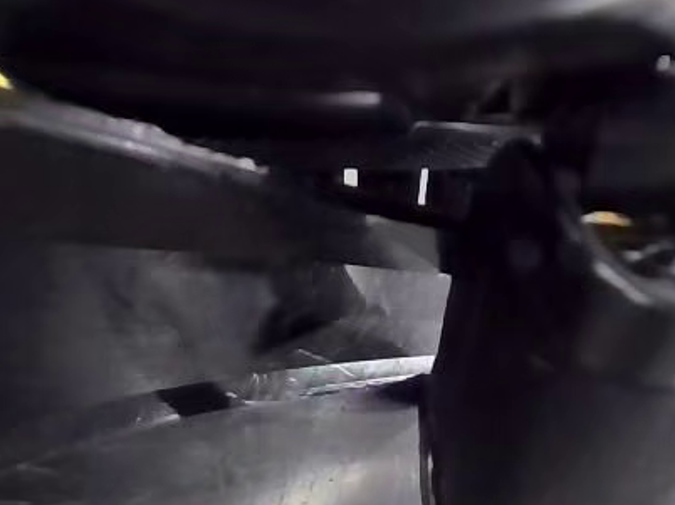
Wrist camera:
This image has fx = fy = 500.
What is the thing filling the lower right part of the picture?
A large, dark, blurry shape, possibly part of the gripper.
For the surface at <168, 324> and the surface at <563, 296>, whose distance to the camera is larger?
The surface at <168, 324>.
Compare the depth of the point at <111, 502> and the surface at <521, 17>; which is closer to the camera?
The surface at <521, 17>.
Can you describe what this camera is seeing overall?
It's a dim, blurry close-up of dark and grey surfaces, with a black shape filling much of the right side. Pale curved edges run across the left and lower middle, and a couple of small bright white patches show near the centre. There are also small touches of yellow at the far left and on the right.
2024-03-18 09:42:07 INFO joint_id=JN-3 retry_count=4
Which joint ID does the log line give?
JN-3
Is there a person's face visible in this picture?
No, there isn't.
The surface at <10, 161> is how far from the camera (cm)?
6.2 centimeters.
